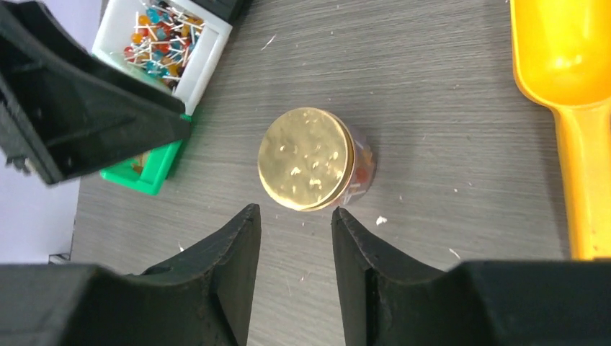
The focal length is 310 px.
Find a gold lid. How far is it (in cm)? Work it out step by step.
Location: (304, 154)
Opposite edges: (287, 207), (321, 109)
Size in the image = √((321 - 287)² + (207 - 109)²) = 104 px
True size ≈ 8.2 cm
Depth = focal length × true size / size in the image = 310 × 8.2 / 104 = 24.4 cm
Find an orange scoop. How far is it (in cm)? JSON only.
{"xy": [560, 28], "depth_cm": 19.1}
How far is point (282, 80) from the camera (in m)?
0.352
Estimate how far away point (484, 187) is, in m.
0.241
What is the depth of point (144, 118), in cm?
19.6
